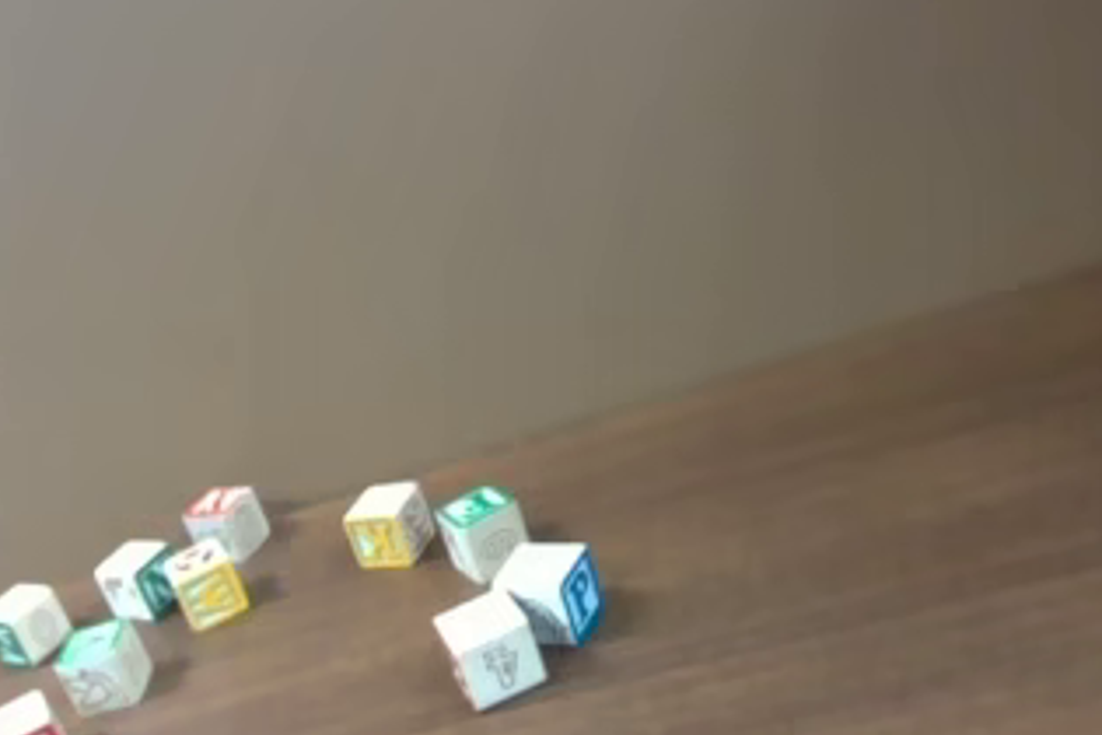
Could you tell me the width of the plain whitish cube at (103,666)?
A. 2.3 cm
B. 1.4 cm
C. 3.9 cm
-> C
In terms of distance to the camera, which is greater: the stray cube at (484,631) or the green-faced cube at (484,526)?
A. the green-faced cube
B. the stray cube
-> A
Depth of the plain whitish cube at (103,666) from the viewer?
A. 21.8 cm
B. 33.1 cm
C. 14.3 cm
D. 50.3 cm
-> D
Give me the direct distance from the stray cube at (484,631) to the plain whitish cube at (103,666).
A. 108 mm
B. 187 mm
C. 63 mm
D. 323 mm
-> B
